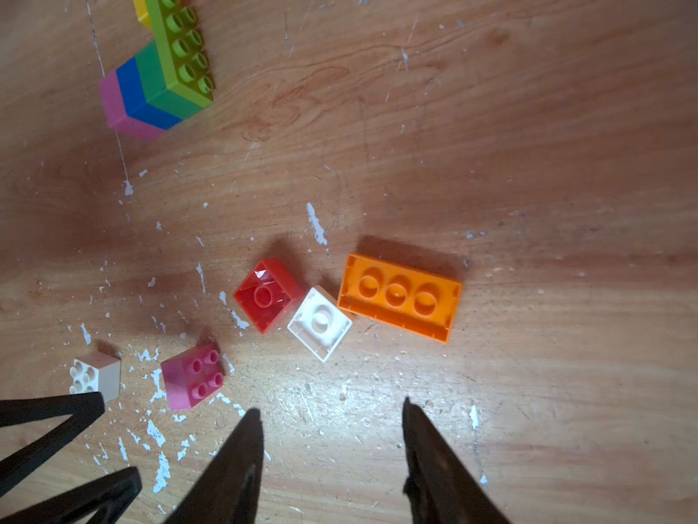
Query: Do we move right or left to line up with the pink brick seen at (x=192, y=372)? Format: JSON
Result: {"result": "left"}
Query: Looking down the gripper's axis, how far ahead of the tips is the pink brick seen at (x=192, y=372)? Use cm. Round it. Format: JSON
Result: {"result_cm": 8}
